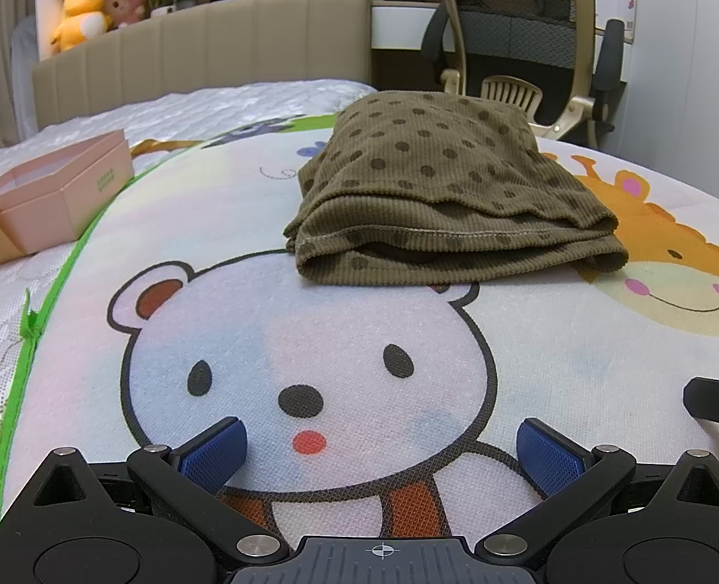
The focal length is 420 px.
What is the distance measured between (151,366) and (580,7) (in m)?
1.161

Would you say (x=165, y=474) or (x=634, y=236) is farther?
(x=634, y=236)

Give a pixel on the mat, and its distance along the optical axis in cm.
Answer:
(575, 357), 18.7 cm

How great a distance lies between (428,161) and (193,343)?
0.583 ft

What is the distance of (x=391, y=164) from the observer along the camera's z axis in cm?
25.4

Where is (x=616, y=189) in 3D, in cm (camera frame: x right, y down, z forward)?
(26.2, -11.1, 37.1)

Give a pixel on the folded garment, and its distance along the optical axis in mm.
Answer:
[449,198], 244 mm

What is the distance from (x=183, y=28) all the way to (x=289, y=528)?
1.572m

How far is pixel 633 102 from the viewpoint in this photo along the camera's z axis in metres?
1.165

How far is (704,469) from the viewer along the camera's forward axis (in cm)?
6.5

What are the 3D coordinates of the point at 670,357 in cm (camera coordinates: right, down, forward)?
(16.9, 3.3, 18.3)

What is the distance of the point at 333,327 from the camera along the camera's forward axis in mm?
207

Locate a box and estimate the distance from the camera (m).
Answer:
[33, 198], 0.288 m

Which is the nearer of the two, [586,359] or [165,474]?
[165,474]

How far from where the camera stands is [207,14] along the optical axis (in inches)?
45.29

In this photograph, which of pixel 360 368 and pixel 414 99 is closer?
pixel 360 368

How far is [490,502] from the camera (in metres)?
0.129

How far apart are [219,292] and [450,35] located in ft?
4.194

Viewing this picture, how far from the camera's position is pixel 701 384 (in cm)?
14.2

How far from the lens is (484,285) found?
23.6 cm
